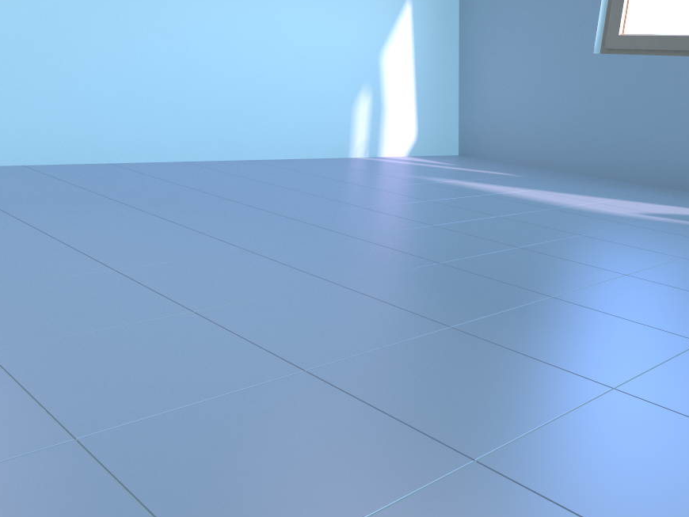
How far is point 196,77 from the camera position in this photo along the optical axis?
3.56 m

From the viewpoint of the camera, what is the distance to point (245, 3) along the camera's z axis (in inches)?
144

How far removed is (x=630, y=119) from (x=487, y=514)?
3.72 m

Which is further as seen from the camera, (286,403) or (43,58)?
(43,58)

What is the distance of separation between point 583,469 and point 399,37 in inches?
154

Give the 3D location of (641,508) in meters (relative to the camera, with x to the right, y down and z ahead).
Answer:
(0.36, 0.30, 0.84)

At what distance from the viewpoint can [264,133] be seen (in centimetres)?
389

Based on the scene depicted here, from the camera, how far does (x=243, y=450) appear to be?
0.92 metres

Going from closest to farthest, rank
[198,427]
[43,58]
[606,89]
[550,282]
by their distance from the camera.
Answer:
[198,427] → [550,282] → [43,58] → [606,89]

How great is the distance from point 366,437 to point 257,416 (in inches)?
6.3

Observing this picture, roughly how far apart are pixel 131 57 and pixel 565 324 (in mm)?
2589

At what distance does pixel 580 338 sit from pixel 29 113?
2631 millimetres

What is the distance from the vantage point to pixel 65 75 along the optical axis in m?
3.16

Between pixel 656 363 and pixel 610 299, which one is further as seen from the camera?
pixel 610 299

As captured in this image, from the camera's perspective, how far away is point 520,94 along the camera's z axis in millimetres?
4546

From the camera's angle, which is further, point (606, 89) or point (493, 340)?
point (606, 89)

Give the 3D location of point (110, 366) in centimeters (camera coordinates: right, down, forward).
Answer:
(-38, 17, 114)

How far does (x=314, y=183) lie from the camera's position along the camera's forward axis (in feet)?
10.5

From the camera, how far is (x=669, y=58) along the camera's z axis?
3.84 meters

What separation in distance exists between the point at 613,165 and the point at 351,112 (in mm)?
1587

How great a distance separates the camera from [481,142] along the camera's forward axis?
4.81 meters

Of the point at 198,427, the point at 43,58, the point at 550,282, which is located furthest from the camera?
the point at 43,58

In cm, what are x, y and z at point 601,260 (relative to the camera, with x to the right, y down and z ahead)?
(78, 0, 211)
